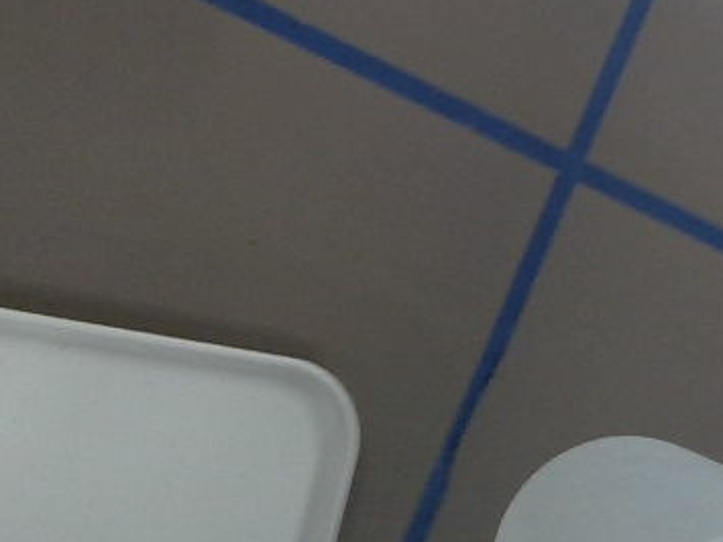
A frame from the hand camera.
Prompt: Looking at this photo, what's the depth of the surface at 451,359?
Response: About 40.4 centimeters

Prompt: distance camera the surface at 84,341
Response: About 36.6 centimeters

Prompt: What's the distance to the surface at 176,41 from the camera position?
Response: About 36.4 centimeters

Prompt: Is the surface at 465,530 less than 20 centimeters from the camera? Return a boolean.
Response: False

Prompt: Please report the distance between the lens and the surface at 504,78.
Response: About 39.6 centimeters

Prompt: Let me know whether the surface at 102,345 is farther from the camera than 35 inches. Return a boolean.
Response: False

